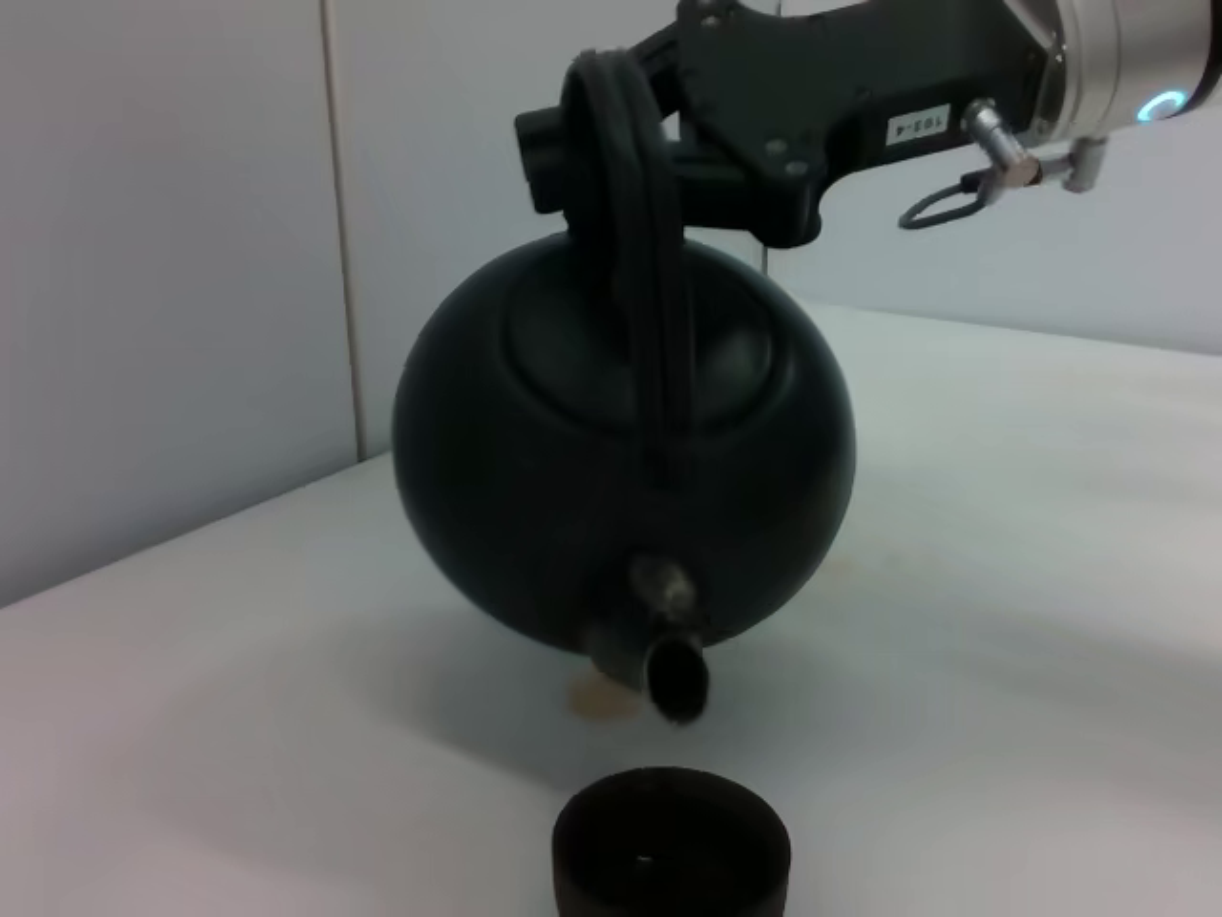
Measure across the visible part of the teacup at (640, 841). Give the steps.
Real size ≈ 5.1 cm
Endpoints: (552, 841), (789, 841)
Apparent size = 789 − 552 = 237 px
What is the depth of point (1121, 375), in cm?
66.1
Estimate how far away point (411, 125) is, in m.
0.527
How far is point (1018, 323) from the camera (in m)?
0.759
